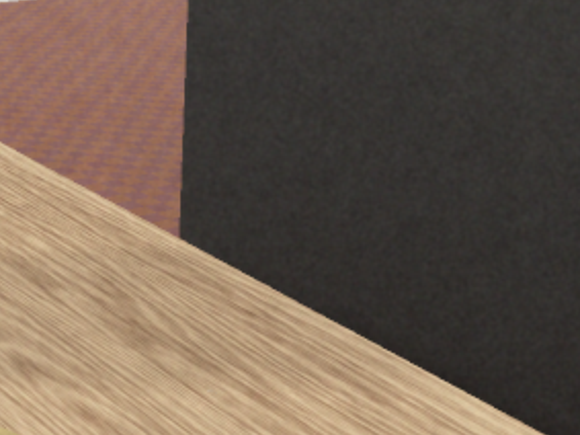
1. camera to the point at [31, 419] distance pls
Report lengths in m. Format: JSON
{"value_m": 0.624}
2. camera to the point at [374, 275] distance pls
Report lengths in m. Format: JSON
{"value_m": 1.200}
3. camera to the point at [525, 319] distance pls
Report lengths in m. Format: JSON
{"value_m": 1.077}
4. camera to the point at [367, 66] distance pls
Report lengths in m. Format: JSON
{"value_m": 1.161}
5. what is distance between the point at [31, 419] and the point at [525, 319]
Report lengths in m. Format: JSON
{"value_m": 0.537}
